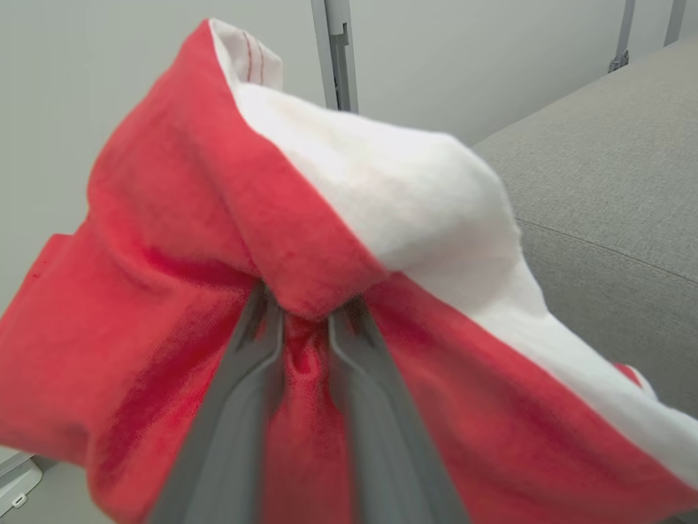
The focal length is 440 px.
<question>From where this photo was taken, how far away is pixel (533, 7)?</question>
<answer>roughly 102.4 cm</answer>
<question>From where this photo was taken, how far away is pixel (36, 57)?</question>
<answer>roughly 45.5 cm</answer>
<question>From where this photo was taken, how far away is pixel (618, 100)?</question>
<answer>roughly 62.7 cm</answer>
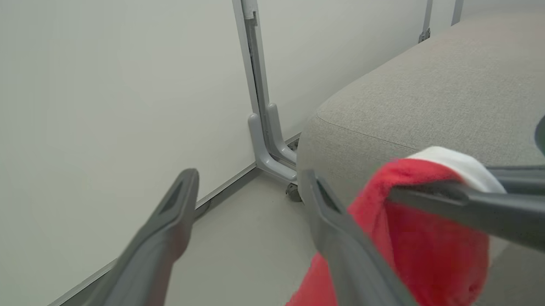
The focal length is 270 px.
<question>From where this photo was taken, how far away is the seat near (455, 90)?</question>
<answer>roughly 46.5 cm</answer>
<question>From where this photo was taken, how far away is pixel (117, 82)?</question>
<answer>roughly 51.1 cm</answer>
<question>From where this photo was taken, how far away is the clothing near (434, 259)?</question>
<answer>roughly 12.0 cm</answer>
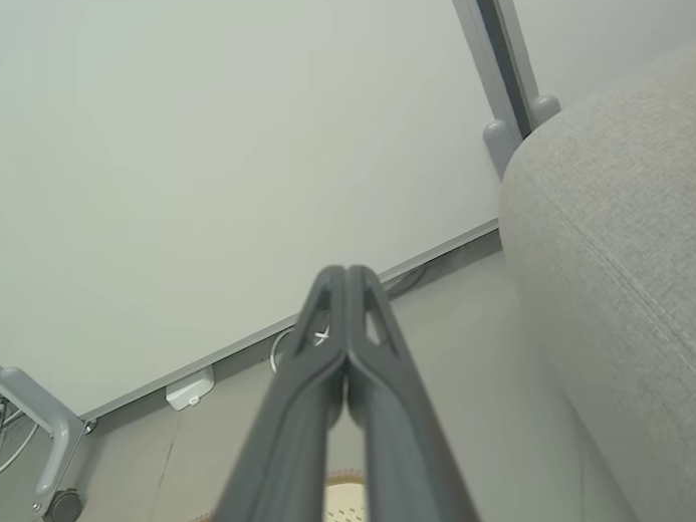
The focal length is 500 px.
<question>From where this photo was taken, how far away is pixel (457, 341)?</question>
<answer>roughly 77.2 cm</answer>
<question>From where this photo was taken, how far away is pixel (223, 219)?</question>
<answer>roughly 78.2 cm</answer>
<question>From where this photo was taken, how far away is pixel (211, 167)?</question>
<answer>roughly 73.6 cm</answer>
